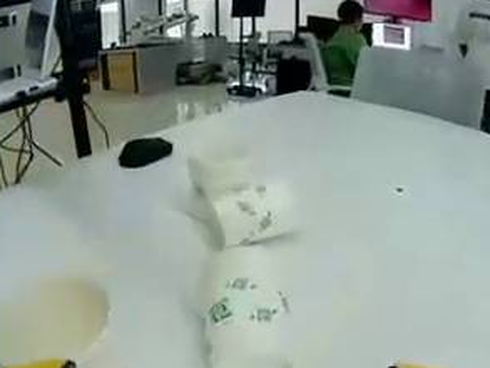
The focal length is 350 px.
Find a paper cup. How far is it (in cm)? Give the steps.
Position in the image: (253, 213)
Opposite edges: (213, 225), (292, 203)
Size in the image = √((292 − 213)² + (225 − 203)²) = 82 px
Actual size ≈ 8.3 cm
Depth = focal length × actual size ÷ size in the image = 350 × 8.3 ÷ 82 = 35.4 cm
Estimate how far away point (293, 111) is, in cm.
90.1
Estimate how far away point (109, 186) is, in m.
0.51
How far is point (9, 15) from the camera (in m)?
4.54
